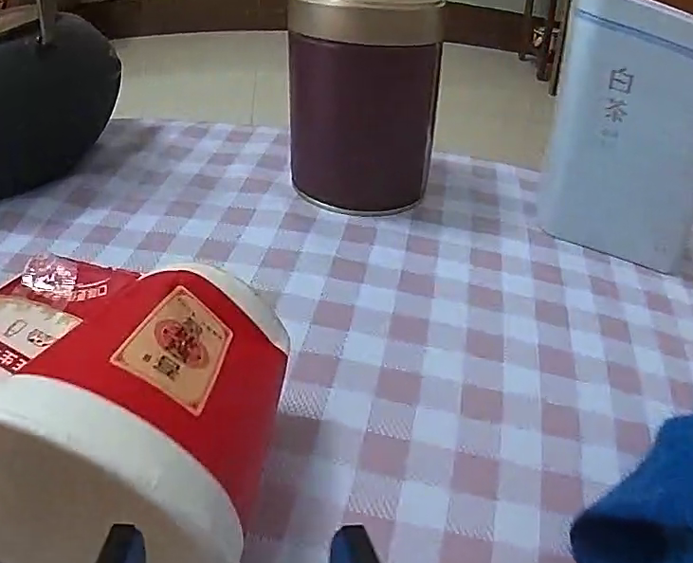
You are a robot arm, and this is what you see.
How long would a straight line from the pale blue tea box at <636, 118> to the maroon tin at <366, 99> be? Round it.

~0.12 m

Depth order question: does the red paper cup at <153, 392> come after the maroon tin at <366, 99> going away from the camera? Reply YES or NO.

NO

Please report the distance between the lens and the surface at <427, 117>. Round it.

~0.26 m

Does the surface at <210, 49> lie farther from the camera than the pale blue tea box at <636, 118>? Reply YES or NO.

YES

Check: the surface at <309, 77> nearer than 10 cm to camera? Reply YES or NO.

NO

